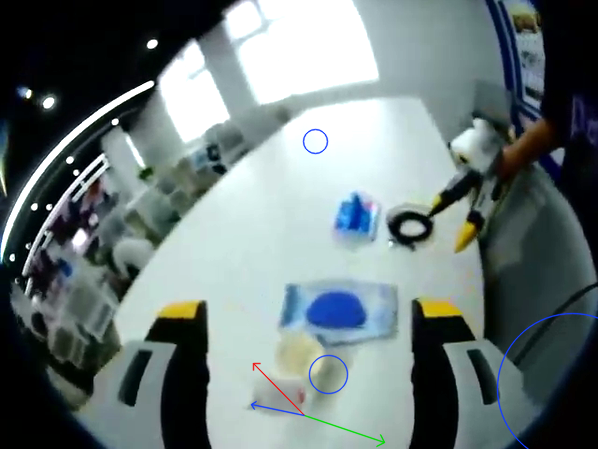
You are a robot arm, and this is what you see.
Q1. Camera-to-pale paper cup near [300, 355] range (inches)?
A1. 9.3

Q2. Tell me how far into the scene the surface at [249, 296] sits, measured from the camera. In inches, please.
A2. 17.1

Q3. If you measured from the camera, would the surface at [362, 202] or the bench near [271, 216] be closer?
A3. surface at [362, 202]

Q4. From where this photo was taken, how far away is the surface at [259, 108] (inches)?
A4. 62.1

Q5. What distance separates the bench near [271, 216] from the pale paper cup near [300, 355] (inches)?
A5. 18.4

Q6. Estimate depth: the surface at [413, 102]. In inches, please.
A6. 48.6

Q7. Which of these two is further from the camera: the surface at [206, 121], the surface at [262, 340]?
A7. surface at [206, 121]

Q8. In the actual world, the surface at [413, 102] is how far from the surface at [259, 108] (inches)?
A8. 53.0

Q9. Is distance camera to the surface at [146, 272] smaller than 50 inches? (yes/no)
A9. Yes.

